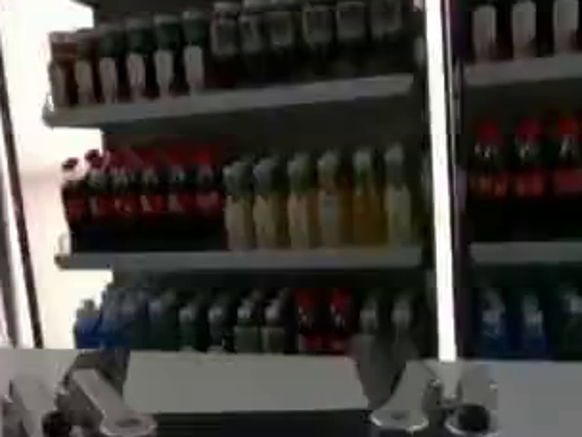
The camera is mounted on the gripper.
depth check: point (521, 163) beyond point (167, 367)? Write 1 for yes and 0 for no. 1
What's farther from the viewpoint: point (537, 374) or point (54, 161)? Point (54, 161).
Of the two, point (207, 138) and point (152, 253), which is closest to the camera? Point (152, 253).
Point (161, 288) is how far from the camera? 1.65 meters.
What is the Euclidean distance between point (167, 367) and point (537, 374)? 0.36 meters.
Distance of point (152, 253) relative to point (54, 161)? 0.98 meters.
